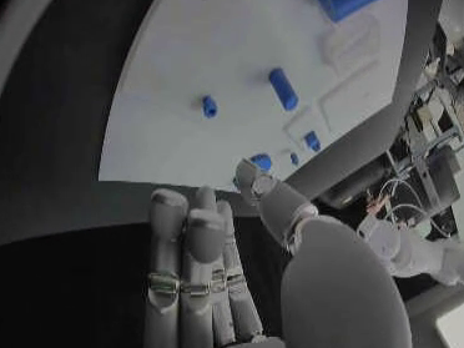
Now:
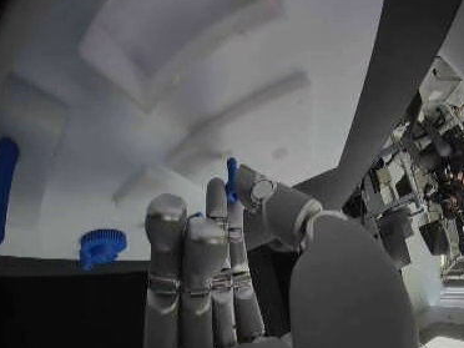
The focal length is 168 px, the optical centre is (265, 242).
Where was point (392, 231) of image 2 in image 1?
[440, 167]
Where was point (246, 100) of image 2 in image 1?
[357, 73]
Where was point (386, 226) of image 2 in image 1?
[433, 163]
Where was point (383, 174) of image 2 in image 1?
[424, 112]
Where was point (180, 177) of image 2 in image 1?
[320, 112]
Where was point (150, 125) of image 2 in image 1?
[322, 83]
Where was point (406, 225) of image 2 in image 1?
[452, 160]
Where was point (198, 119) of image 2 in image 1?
[339, 81]
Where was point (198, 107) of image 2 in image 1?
[341, 77]
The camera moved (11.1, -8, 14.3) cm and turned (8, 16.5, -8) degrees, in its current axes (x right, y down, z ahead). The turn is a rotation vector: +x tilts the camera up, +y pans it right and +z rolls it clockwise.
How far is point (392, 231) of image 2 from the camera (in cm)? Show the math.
Same point in image 1: (440, 167)
Lens distortion: too large to triangulate
Depth ≈ 110.1 cm
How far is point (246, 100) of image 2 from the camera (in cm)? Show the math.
Same point in image 1: (357, 73)
Lens distortion: too large to triangulate
Depth ≈ 9.1 cm
